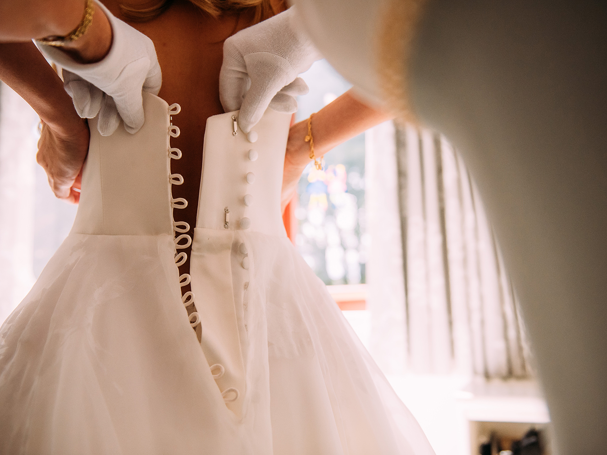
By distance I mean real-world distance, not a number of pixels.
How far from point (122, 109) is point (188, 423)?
1.21ft

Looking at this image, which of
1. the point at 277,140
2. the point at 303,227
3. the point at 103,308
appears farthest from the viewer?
the point at 303,227

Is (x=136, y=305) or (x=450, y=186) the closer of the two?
(x=136, y=305)

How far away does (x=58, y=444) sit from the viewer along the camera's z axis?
0.34 m

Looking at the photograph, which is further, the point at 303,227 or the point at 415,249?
the point at 303,227

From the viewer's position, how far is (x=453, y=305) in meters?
1.71

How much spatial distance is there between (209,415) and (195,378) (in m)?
0.04

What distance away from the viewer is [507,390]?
1514 millimetres

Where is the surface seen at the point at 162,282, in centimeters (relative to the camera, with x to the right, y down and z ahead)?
(-17, 7, 45)

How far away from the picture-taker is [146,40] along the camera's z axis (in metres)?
0.46

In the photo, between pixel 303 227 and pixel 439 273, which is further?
pixel 303 227

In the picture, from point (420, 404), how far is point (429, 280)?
1.76 ft

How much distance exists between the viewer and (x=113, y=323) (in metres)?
0.43

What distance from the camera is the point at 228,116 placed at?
54cm

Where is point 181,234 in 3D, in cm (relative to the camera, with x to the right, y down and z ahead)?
(-17, 1, 54)

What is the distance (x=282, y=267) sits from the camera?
550 millimetres

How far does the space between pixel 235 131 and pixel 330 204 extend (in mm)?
1601

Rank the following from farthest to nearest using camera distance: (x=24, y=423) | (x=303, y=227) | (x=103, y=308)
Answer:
(x=303, y=227), (x=103, y=308), (x=24, y=423)

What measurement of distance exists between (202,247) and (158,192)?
3.5 inches

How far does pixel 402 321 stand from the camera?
1.75 metres

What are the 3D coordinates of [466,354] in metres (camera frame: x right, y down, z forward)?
(0.72, 0.56, 1.64)

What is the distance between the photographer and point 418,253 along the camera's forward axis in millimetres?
1779

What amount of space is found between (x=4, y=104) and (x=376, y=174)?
79.1 inches
